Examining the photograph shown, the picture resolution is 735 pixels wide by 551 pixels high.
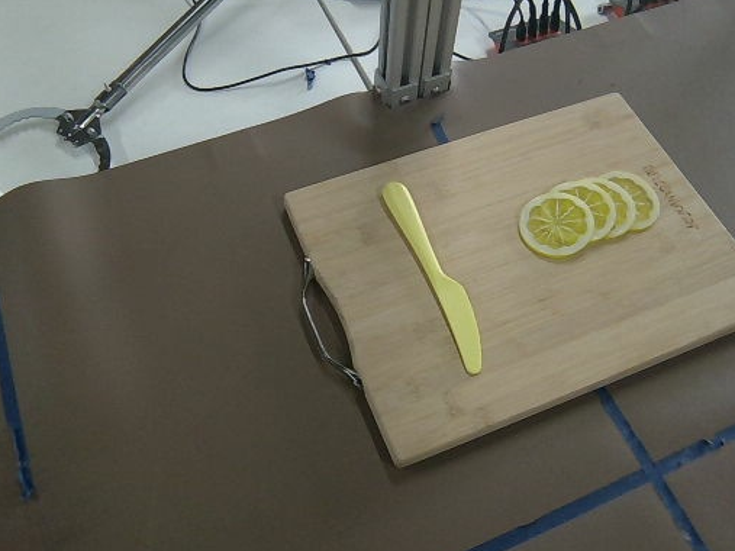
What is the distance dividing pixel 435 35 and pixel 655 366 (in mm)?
327

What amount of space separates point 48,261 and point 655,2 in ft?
2.48

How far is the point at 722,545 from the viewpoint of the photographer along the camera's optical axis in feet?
1.49

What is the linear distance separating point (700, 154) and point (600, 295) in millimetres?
200

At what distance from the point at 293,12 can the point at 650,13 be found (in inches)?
16.75

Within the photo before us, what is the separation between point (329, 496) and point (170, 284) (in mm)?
208

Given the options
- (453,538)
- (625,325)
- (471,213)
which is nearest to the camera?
(453,538)

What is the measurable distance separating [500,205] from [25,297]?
38.9 centimetres

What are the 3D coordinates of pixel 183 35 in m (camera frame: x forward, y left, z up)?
(0.785, 0.215, 0.281)

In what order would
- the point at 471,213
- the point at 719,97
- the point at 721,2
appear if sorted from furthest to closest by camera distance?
the point at 721,2, the point at 719,97, the point at 471,213

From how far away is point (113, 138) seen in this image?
0.75 m

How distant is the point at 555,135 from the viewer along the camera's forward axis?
0.60 meters

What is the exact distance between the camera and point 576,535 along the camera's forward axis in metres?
0.45

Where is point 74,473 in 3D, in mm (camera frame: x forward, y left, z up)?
(463, 200, -136)

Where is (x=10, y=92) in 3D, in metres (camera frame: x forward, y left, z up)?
(0.775, 0.412, 0.212)

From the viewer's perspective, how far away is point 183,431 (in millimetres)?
479

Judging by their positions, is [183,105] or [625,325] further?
[183,105]

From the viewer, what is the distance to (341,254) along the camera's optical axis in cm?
54.0

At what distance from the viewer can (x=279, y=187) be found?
586mm

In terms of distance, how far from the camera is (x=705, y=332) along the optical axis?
0.51 metres

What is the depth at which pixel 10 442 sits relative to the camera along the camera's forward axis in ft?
1.55

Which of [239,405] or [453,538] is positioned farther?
[239,405]

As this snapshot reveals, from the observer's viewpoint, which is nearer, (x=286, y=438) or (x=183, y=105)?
(x=286, y=438)
